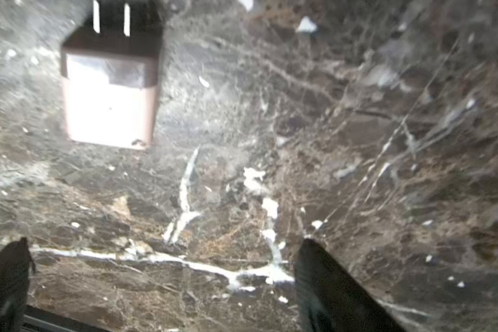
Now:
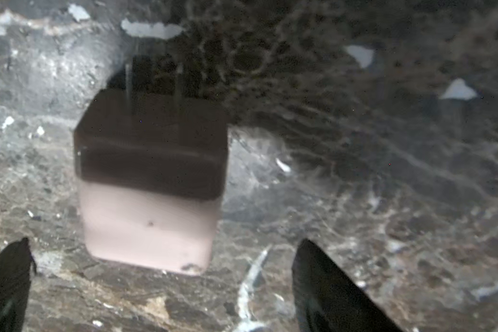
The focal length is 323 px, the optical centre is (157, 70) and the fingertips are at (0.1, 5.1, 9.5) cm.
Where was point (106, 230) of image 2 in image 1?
[80, 115]
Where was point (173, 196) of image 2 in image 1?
[126, 87]
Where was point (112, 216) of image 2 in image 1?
[84, 104]
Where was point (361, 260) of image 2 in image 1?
[261, 154]
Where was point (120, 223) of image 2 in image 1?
[90, 110]
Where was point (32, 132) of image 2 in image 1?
[28, 62]
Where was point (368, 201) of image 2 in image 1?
[260, 107]
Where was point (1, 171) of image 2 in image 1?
[4, 95]
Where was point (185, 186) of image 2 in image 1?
[133, 80]
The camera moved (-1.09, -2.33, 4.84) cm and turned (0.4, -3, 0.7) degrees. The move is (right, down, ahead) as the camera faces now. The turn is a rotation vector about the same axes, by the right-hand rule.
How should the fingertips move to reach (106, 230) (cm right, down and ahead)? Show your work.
In image 1: (80, 115)
Lens distortion: small
Without the rotation = (80, 115) rotated by (-0.4, 3, -0.7) degrees = (98, 118)
Disparity in y = 118 − 230 = -112 px
Pixels from centre = 118 − 70 = 48 px
Depth = (focal length × move down − pixels from centre × move ahead) / disparity = (323 × (-2.33) − 48 × 4.84) / (-112) = (-752.59 − 232.32) / (-112) = -984.91 / (-112) = 8.8 cm
Right of the camera ≈ -1.4 cm
Down from the camera ≈ 4.1 cm
From the fingertips = (right, down, depth) − fingertips = (-1.4, 4.1, 8.8) − (0.1, 5.1, 9.5) = (-1.5, -1.0, -0.7) cm
Would closing now pinch that exact spot? maybe
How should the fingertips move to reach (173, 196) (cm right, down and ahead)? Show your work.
In image 1: (126, 87)
Lens distortion: small
Without the rotation = (126, 87) rotated by (-0.4, 3, -0.7) degrees = (143, 89)
Disparity in y = 89 − 196 = -107 px
Pixels from centre = 89 − 70 = 19 px
Depth = (focal length × move down − pixels from centre × move ahead) / disparity = (323 × (-2.33) − 19 × 4.84) / (-107) = (-752.59 − 91.96) / (-107) = -844.55 / (-107) = 7.9 cm
Right of the camera ≈ 0.4 cm
Down from the camera ≈ 2.9 cm
From the fingertips = (right, down, depth) − fingertips = (0.4, 2.9, 7.9) − (0.1, 5.1, 9.5) = (0.3, -2.2, -1.6) cm
Would closing now pinch that exact spot? no
